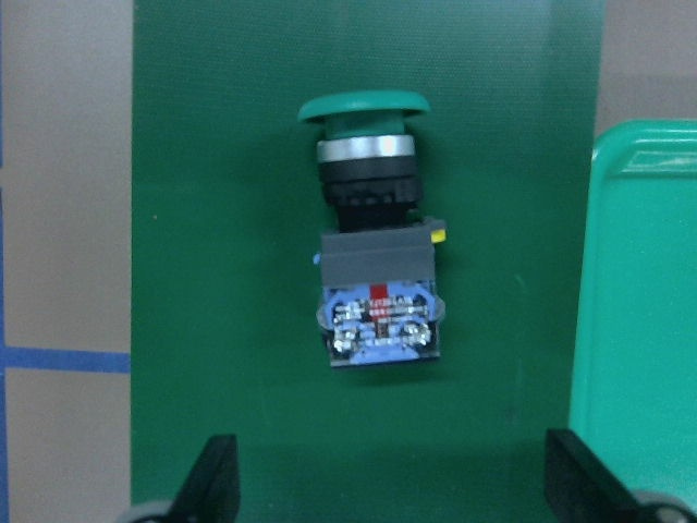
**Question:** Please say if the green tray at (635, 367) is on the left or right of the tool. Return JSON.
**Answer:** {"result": "right"}

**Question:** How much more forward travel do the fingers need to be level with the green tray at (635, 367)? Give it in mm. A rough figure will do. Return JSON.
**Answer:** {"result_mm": 87}

